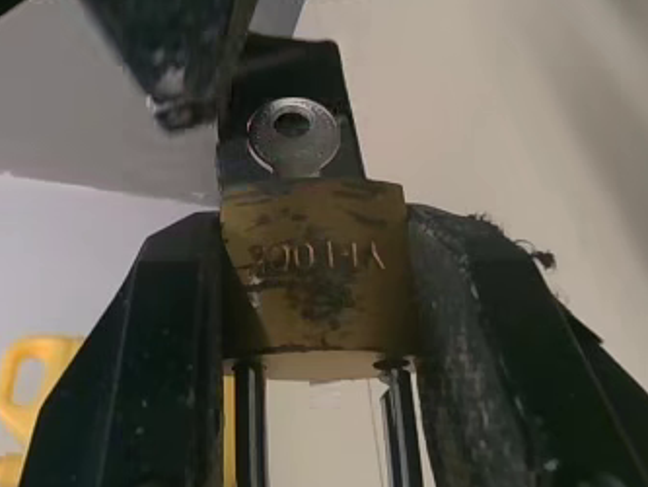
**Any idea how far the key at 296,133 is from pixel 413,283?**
3.5 cm

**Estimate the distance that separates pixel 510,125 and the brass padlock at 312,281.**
27.1 cm

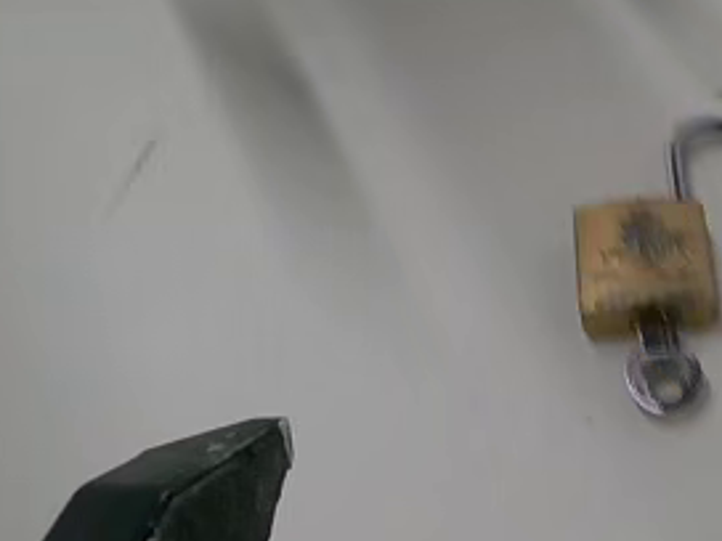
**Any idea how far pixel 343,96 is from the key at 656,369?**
9.4 cm

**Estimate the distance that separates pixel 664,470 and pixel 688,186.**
5.9 cm

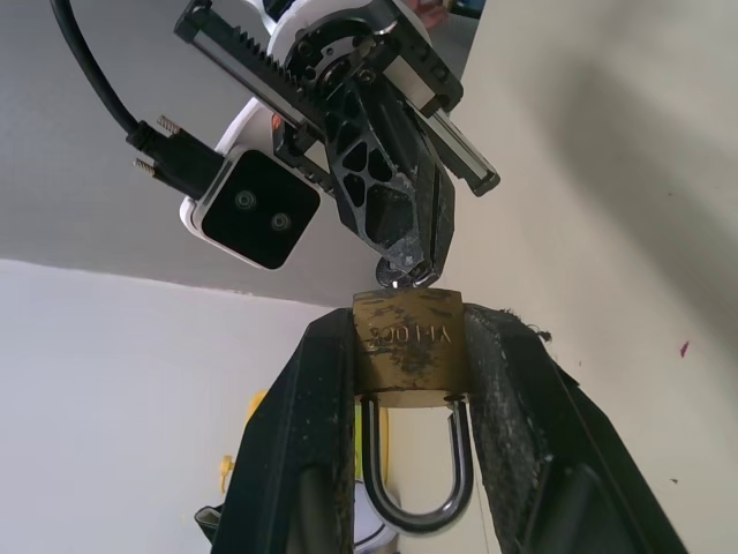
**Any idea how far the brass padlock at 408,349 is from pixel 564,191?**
27.9 cm

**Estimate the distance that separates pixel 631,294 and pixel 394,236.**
18.2 cm

